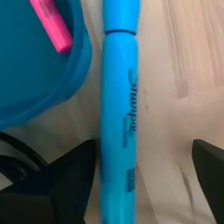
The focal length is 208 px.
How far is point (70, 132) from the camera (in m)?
0.103
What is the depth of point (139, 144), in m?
0.106
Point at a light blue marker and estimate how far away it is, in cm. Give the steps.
Pixel: (119, 126)
Opposite edges: (101, 112), (136, 112)
Size in pixels = 136 - 101 = 35 px
Actual size: about 1.5 cm
Depth = focal length * actual size / size in pixels = 208 * 1.5 / 35 = 8.9 cm
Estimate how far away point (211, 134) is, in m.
0.109
